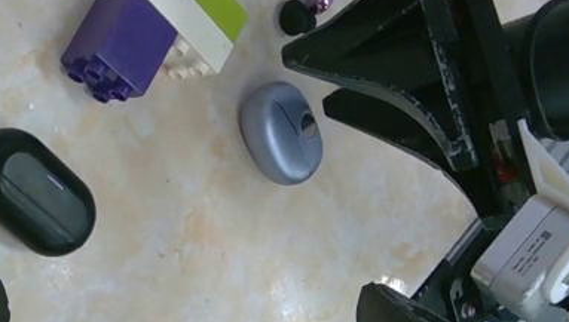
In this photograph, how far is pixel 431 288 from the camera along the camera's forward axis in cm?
56.0

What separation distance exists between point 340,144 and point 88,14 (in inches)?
8.40

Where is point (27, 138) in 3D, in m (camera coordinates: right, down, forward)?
(-0.110, -0.010, 0.264)

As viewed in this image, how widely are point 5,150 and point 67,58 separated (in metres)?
0.06

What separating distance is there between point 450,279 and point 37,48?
41.7 centimetres

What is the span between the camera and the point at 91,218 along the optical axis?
0.938 feet

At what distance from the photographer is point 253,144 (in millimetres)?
385

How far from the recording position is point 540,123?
0.994 feet

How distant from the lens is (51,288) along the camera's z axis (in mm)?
292

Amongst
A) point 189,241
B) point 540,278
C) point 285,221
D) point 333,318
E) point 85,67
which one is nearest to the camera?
point 540,278

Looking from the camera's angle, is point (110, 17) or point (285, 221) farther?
point (285, 221)

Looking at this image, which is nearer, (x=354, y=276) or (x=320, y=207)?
(x=320, y=207)

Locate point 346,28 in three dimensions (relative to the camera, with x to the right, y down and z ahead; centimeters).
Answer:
(2.9, -6.5, 33.8)

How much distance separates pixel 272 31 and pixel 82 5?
136mm

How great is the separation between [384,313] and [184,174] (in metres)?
0.24

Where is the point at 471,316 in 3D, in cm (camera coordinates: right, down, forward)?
(16.4, 14.0, 59.7)

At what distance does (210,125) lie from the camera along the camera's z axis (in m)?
0.37

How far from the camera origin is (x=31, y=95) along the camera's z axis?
0.28m

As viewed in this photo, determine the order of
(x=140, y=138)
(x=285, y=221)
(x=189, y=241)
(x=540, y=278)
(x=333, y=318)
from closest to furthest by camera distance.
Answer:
(x=540, y=278), (x=140, y=138), (x=189, y=241), (x=285, y=221), (x=333, y=318)

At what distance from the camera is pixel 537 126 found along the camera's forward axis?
0.30 metres

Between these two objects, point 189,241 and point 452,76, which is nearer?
point 452,76

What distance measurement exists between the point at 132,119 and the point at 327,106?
12.2cm

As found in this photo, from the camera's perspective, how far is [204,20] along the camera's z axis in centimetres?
32.3
